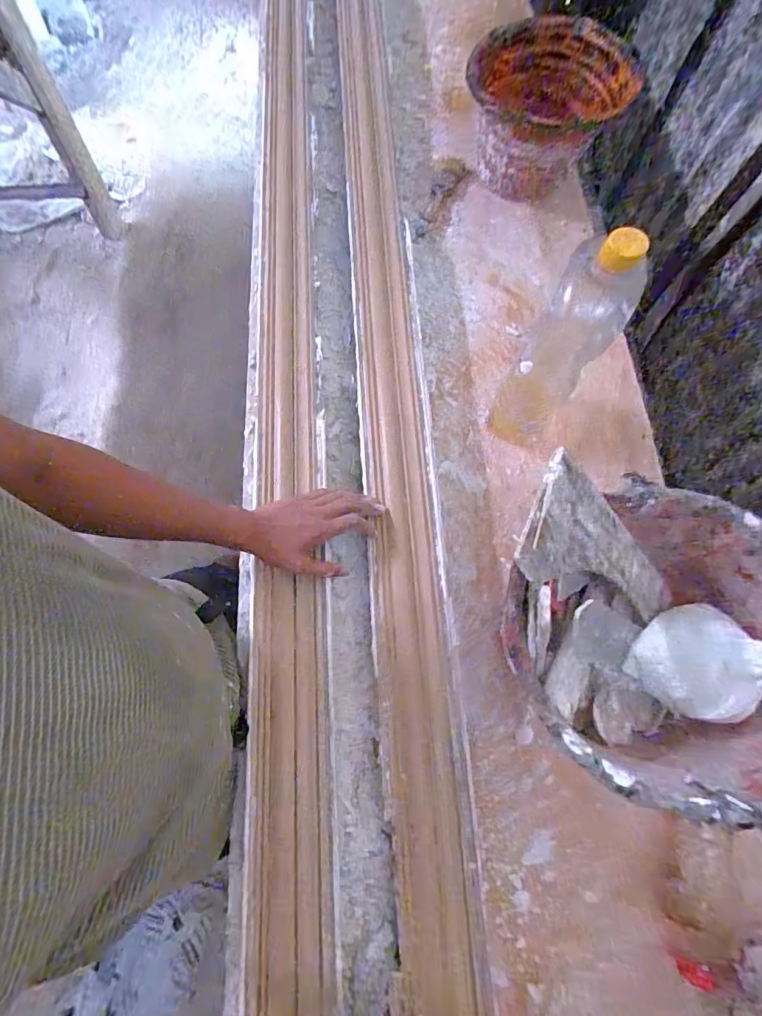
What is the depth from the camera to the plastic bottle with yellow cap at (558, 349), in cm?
54.9
